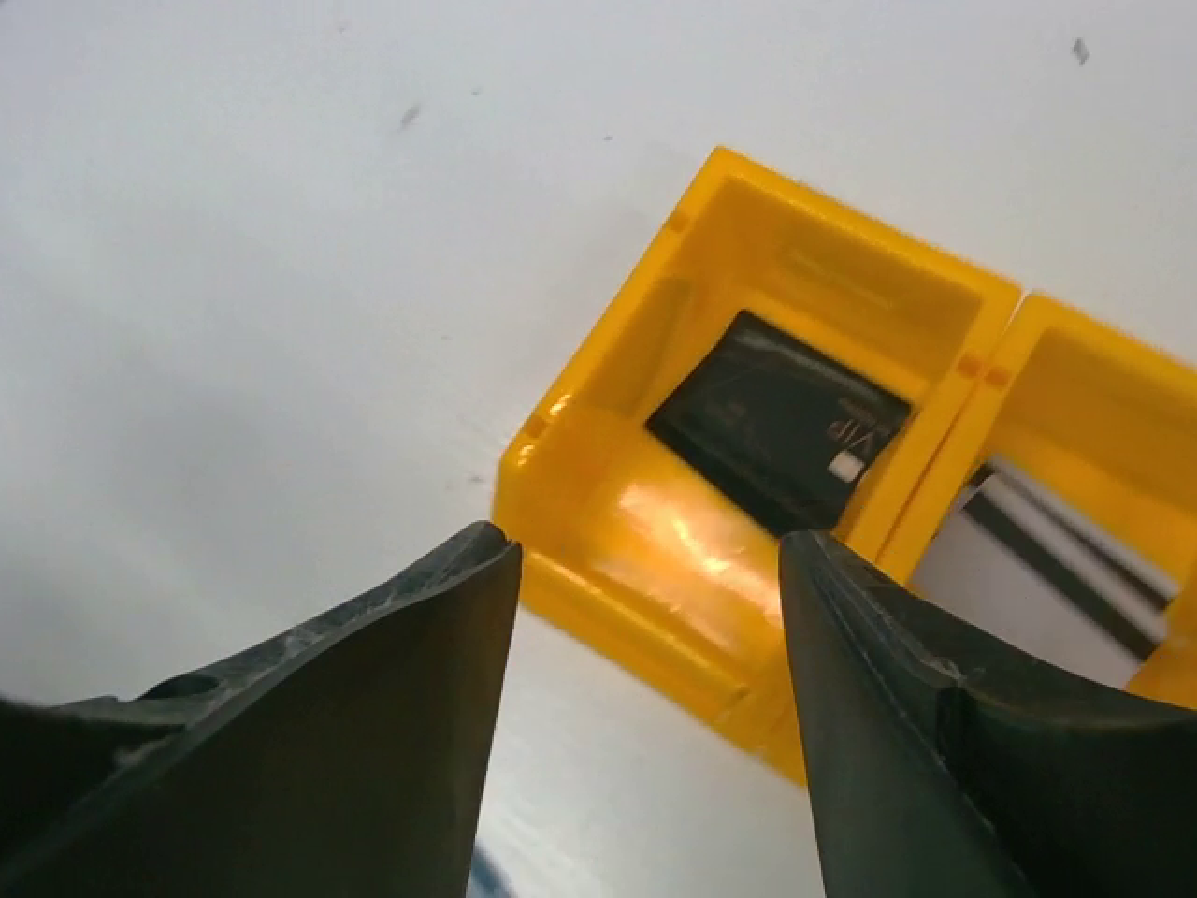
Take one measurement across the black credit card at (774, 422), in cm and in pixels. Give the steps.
True size ≈ 7.3 cm
Endpoints: (725, 496), (822, 354)
Apparent size = sqrt((822 - 725)^2 + (496 - 354)^2) = 172 px
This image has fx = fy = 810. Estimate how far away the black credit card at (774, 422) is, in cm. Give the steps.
Depth = focal length * true size / apparent size = 810 * 7.3 / 172 = 34.4 cm
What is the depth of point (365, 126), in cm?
41.0
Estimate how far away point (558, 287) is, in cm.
37.1
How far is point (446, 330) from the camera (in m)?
0.37
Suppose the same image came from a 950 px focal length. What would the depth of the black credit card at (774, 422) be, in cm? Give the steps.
Depth = focal length * true size / apparent size = 950 * 7.3 / 172 = 40.3 cm
